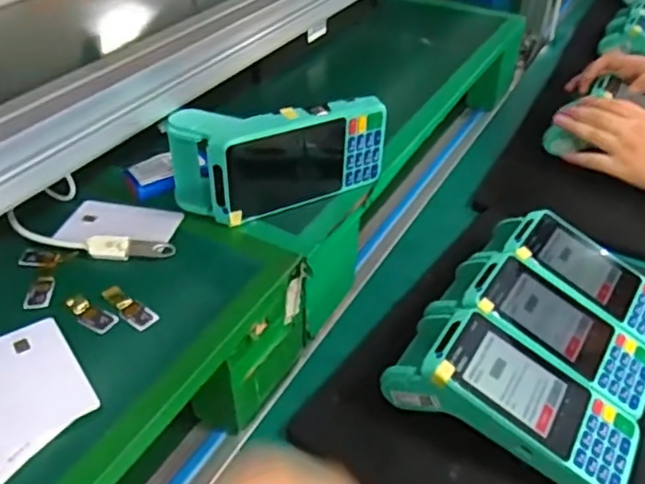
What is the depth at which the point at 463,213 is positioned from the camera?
2.212ft

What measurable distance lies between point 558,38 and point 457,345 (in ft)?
2.54

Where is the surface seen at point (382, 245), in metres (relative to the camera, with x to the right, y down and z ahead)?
(0.063, 0.004, 0.641)

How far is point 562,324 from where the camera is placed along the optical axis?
477 mm

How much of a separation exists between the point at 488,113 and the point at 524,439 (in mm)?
550

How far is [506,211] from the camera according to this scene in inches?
25.71

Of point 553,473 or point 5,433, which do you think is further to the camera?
point 553,473

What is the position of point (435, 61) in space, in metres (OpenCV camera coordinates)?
(0.160, -0.256, 0.868)

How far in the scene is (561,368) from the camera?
17.65 inches

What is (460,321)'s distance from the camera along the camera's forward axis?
0.45 meters

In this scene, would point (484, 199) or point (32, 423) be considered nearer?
point (32, 423)

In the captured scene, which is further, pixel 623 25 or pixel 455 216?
pixel 623 25

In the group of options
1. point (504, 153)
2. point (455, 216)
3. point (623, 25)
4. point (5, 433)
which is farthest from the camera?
point (623, 25)

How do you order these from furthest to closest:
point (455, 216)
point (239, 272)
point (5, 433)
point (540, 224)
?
point (455, 216) → point (540, 224) → point (239, 272) → point (5, 433)

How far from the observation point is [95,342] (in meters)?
0.38

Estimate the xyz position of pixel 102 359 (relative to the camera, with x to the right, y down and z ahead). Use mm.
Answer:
(-132, 71, 369)

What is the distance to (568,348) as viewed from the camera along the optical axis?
463 millimetres

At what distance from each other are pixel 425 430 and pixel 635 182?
1.285 ft

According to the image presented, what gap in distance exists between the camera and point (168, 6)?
908 mm

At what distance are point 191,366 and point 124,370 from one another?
1.54 inches

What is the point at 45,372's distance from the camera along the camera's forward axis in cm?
35.8

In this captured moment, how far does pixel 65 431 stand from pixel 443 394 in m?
0.24

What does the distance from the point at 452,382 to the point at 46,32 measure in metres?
0.62
